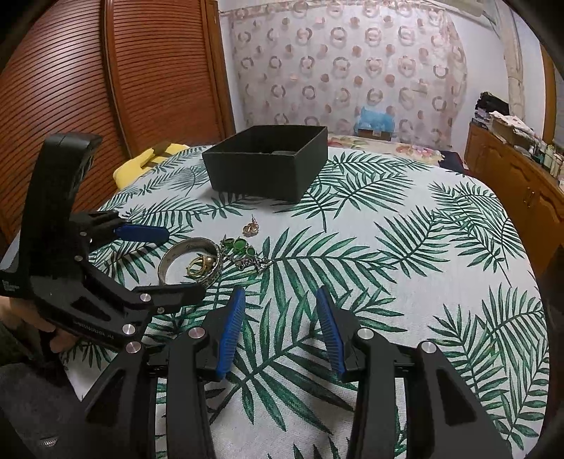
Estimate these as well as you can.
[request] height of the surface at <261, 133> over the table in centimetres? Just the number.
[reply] 4.4
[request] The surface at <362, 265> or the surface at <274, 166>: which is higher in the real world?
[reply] surface at <274, 166>
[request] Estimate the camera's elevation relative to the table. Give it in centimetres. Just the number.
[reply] 13.3
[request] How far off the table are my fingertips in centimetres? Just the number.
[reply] 1.9
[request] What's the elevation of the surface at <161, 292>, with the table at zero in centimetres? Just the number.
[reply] 3.3
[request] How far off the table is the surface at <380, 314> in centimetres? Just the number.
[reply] 0.0
